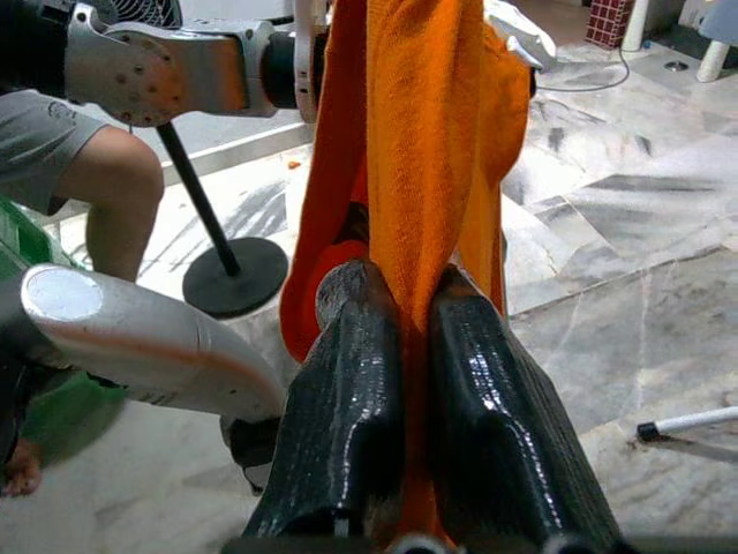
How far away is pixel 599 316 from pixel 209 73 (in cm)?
97.6

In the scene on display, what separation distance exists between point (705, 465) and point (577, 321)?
0.337 m

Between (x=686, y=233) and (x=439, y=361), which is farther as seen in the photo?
(x=686, y=233)

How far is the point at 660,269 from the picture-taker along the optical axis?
1.077 meters

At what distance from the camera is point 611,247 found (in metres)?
1.138

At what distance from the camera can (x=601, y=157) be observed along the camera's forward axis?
1364 mm

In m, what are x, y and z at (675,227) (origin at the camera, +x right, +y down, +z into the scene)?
(0.753, -0.116, 1.148)

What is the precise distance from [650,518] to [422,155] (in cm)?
92.0

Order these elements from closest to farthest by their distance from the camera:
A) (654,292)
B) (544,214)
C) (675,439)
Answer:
1. (675,439)
2. (654,292)
3. (544,214)

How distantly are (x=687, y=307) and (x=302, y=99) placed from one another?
103.6 centimetres

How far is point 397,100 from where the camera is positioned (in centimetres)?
9.0

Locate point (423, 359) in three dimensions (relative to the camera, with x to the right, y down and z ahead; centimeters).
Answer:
(0.8, 1.3, 7.4)

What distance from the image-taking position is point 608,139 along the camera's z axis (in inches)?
55.68

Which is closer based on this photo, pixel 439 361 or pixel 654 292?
pixel 439 361

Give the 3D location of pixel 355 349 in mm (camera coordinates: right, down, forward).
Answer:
(-2, 10, 63)

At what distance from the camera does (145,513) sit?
0.895m

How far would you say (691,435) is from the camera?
2.746ft

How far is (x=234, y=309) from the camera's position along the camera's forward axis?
1.167 meters

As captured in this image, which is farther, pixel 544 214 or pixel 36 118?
pixel 544 214

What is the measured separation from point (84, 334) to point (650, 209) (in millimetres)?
1288

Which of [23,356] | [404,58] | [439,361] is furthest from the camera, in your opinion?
[23,356]

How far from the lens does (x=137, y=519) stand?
35.00 inches

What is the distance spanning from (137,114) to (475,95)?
0.272 metres
